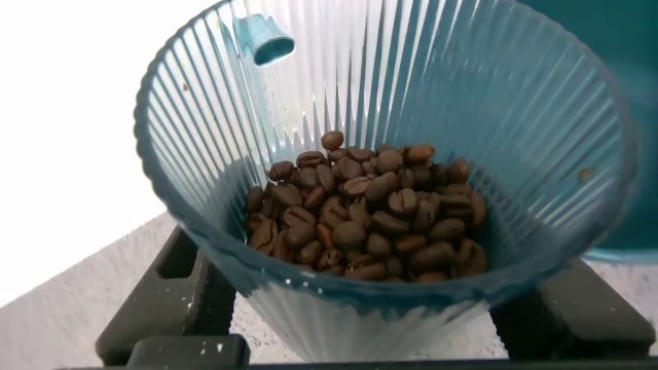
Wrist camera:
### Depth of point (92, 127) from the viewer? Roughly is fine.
327 millimetres.

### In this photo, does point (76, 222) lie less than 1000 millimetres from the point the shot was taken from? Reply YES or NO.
YES.

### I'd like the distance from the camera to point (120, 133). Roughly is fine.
339 millimetres.

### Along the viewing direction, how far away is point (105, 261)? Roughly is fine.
452 millimetres.

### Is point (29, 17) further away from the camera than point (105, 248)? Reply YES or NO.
NO.

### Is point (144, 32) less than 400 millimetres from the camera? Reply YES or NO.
YES.

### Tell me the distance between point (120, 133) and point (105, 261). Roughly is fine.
215 millimetres.

